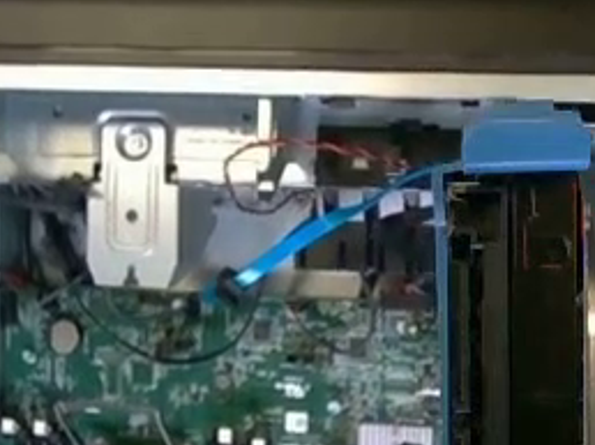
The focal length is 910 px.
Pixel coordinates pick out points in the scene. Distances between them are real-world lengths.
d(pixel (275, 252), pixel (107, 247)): 10.3 cm
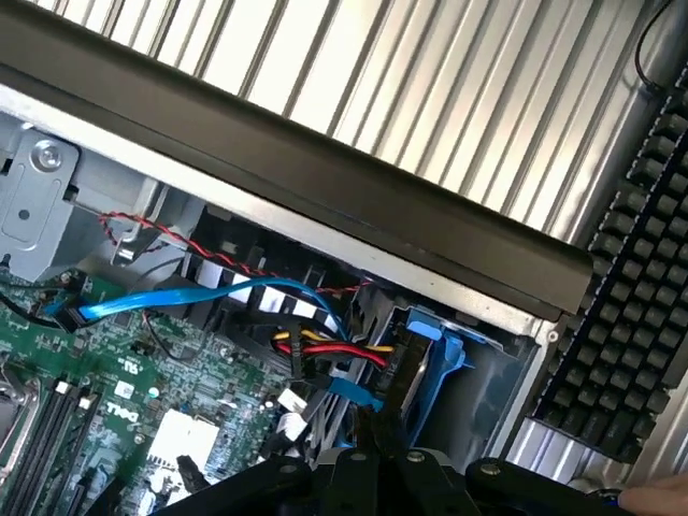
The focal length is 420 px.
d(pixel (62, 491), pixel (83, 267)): 18.2 cm
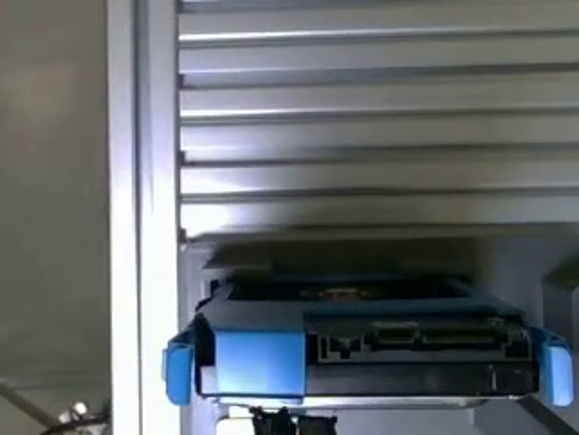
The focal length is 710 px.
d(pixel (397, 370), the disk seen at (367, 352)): 1.0 cm
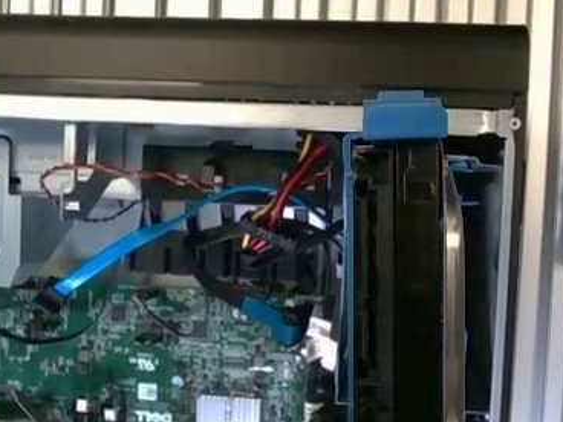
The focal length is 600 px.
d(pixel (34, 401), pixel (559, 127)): 42.0 cm
